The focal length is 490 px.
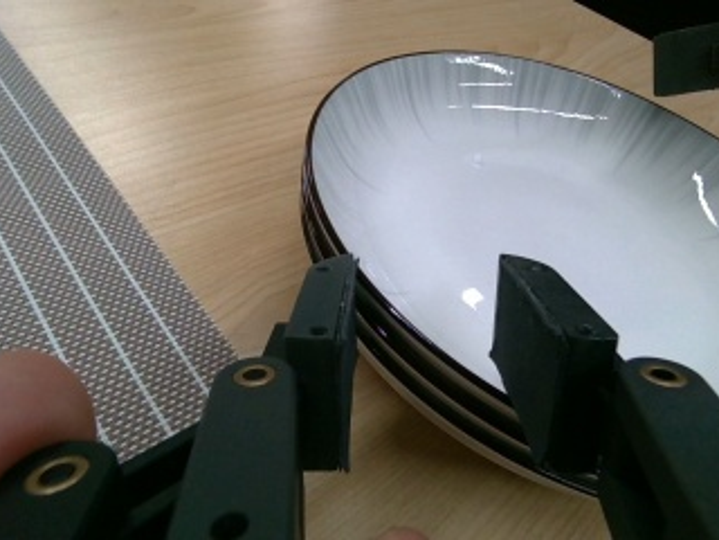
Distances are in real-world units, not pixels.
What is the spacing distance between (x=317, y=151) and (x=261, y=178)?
6.4 centimetres

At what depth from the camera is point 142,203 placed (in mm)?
178

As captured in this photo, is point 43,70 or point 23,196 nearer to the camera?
point 23,196

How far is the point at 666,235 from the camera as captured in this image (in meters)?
0.199

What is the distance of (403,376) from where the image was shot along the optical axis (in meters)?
0.094

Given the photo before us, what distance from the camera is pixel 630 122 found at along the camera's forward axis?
20.6 cm

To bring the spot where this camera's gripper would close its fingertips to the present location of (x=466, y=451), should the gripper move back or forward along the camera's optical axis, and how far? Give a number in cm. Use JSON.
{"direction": "forward", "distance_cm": 2.2}

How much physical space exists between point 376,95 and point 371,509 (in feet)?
0.444

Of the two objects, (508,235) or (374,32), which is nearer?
(508,235)

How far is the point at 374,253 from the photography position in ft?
0.502

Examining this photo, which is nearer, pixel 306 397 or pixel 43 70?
pixel 306 397

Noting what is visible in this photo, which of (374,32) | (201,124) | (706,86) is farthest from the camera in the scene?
(374,32)

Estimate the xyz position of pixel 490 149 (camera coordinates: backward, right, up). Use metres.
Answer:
(-0.202, 0.055, 0.051)

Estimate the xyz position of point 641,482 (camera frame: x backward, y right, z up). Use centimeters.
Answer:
(-6.3, 3.8, -2.8)

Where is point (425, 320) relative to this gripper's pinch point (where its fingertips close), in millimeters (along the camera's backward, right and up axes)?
(-25, 3, -7)

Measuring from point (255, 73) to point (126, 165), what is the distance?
0.097m

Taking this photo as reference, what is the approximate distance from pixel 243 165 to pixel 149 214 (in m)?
0.045

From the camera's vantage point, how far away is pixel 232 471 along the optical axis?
53 mm

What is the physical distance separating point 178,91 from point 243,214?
0.294 feet

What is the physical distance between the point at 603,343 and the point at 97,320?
132 mm

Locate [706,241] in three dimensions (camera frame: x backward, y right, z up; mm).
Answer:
(-194, 144, 12)

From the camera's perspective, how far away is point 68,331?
13.8cm

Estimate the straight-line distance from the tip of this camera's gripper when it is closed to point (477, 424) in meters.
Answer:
0.032

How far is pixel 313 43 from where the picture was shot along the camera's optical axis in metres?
0.293

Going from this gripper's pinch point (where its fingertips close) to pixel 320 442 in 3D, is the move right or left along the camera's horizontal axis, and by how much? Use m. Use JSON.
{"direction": "left", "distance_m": 0.021}

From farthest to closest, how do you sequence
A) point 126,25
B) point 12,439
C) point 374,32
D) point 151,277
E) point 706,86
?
point 374,32, point 126,25, point 706,86, point 151,277, point 12,439

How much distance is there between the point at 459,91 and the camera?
0.199 metres
